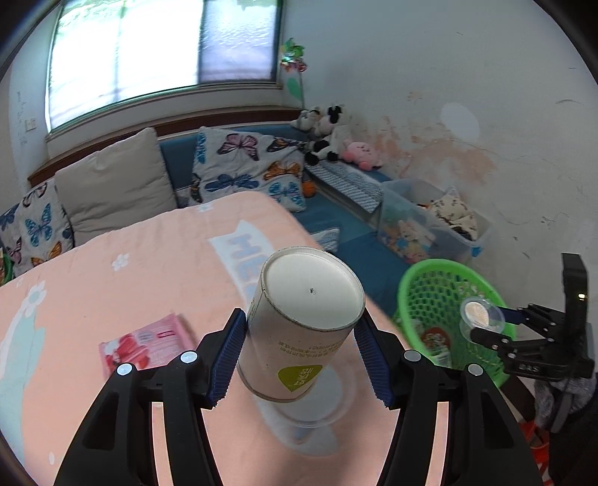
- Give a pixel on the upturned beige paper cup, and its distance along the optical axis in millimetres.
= (299, 329), 92mm
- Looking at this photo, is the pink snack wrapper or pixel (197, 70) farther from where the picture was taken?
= pixel (197, 70)
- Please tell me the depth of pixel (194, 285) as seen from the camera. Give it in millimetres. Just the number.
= 308
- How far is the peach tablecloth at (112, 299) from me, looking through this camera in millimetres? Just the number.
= 263
